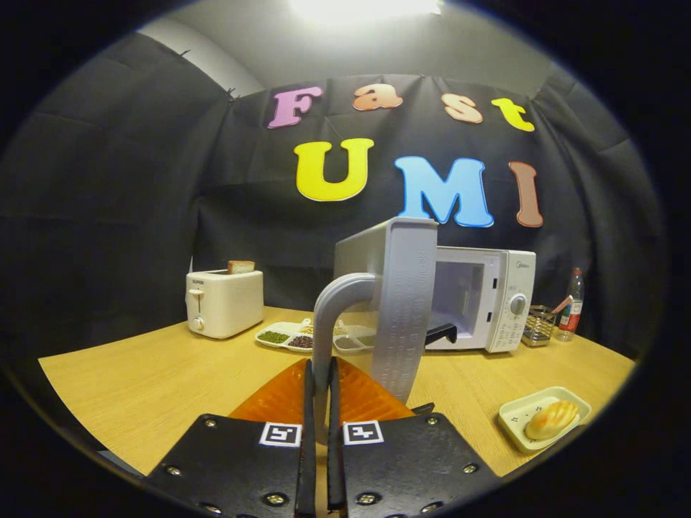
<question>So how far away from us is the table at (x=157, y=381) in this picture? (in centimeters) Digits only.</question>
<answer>22.6</answer>
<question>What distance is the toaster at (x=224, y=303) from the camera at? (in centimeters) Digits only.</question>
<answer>46.7</answer>
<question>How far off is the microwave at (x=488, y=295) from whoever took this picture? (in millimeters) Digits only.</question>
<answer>403</answer>
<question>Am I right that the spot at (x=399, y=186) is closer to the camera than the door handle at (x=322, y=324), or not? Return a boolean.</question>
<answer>False</answer>
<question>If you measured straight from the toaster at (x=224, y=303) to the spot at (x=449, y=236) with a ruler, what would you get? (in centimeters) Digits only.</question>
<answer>70.0</answer>
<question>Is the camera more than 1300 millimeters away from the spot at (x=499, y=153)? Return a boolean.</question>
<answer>False</answer>
